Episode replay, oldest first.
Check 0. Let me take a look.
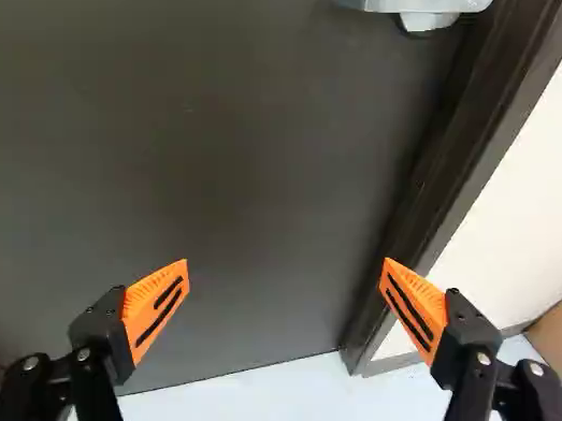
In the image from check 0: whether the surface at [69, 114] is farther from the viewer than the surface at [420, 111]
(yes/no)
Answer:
no
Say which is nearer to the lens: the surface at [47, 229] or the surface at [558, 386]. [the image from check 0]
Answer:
the surface at [558, 386]
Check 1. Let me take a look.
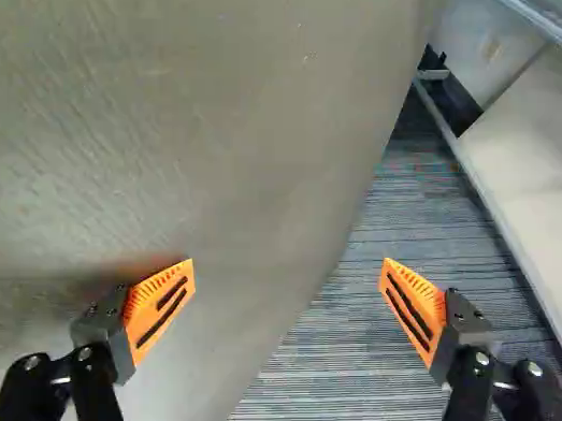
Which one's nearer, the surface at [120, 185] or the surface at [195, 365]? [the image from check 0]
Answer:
the surface at [120, 185]
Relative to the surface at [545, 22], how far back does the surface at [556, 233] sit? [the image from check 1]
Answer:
0.169 metres
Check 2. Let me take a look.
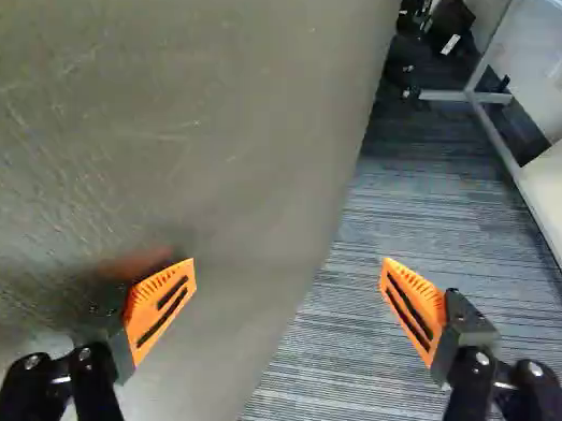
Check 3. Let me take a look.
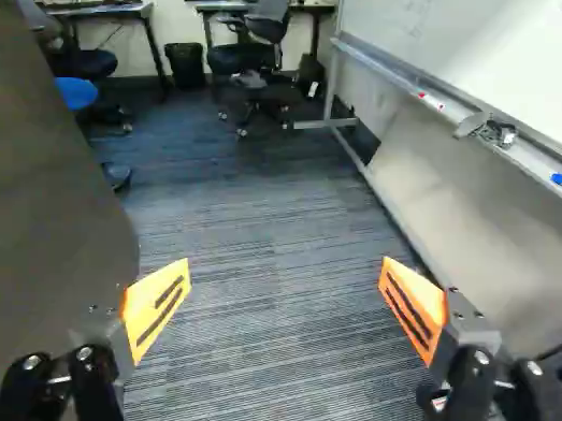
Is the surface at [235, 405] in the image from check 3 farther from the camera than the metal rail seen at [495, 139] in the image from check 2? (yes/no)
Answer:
no
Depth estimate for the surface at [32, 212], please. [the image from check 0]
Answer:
0.363 metres
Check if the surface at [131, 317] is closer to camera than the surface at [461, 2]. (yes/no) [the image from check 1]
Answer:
yes
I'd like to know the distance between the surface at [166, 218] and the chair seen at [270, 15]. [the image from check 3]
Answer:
1.460 metres
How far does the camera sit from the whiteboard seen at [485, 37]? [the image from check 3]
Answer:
0.708 metres
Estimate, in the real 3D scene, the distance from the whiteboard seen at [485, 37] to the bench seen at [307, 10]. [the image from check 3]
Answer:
2.068 metres
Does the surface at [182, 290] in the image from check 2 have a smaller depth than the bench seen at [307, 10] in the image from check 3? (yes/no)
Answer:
yes
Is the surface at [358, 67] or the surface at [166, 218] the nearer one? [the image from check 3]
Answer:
the surface at [166, 218]
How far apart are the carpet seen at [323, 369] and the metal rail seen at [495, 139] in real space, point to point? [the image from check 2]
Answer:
1.365 metres
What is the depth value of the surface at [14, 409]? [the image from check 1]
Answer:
0.083 metres
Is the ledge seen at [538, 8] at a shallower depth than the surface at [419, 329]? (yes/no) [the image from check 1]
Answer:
no
